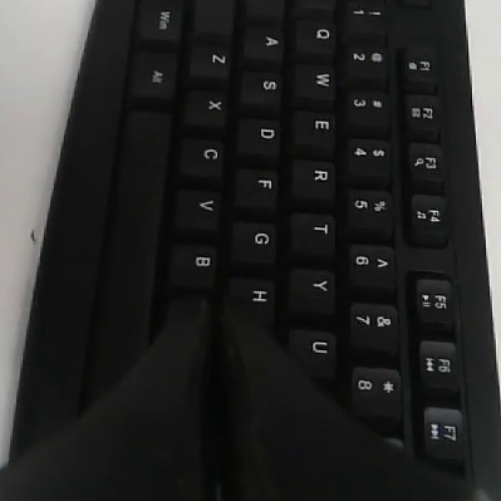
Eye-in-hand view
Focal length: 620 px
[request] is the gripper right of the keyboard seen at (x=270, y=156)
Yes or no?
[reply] No
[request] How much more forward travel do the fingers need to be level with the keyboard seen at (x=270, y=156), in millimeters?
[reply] 103 mm
